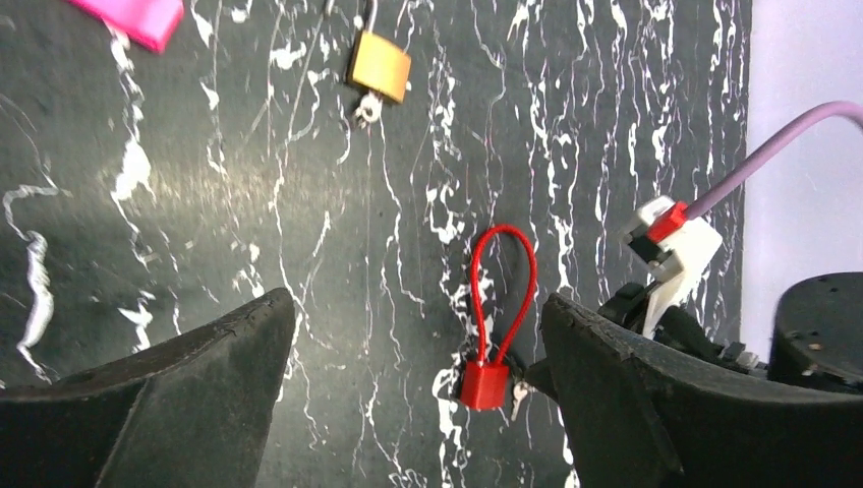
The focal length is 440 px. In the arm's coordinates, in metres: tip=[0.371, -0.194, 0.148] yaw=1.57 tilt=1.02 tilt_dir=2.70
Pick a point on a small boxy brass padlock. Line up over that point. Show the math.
Small boxy brass padlock: pixel (380, 66)
Going straight down, the gripper lands at: (293, 279)
Error right in the image ≈ 0.046 m
Error up in the image ≈ 0.128 m
Image right, in the arm's axes = (cos(yaw), sin(yaw)) = (cos(1.57), sin(1.57)) = (0.001, 1.000)
Image up, in the arm's axes = (-sin(yaw), cos(yaw)) = (-1.000, 0.001)
Move = error right × image right + error up × image up = 0.046 × (0.001, 1.000) + 0.128 × (-1.000, 0.001) = (-0.128, 0.046) m
New position = tip + move = (0.371, -0.194) + (-0.128, 0.046) = (0.243, -0.148) m
Distance to move = √((-0.128)² + 0.046²) = 0.136 m
Lined up already (within 0.02 m)? 0.136 ≥ 0.02, so no
